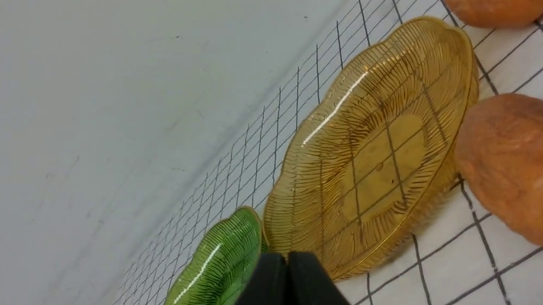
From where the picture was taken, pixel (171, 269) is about 82 cm away.
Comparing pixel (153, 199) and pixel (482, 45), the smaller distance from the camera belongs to pixel (482, 45).
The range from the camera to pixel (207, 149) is 95 cm.
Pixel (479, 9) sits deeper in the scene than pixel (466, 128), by 9 cm.
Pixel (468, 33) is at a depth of 42 cm.
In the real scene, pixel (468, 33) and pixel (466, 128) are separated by 19 cm, point to point.
